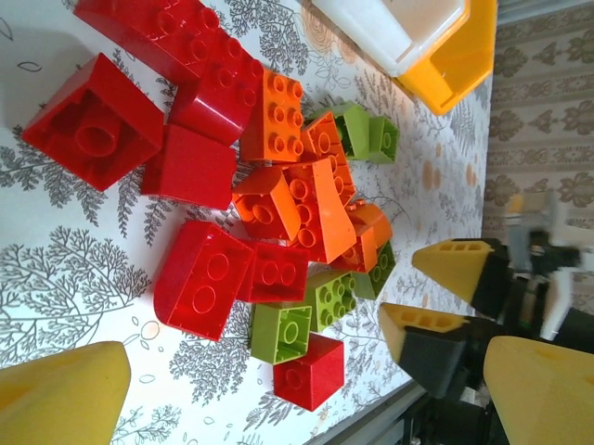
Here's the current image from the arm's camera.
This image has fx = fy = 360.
[request] For this frame, decide whether the end effector is aligned with the orange lego located at <269, 138> to within 0.74 in.
A) Yes B) No
[reply] B
[request] How much should the hand move up or down, in its own frame, to line up with the red lego located at <99, 127>?
A) up: 1.9 in B) down: 1.9 in
[reply] A
[request] how far forward must the claw go to be level with the red lego located at <99, 127>
A) 3.2 in B) 2.2 in
[reply] B
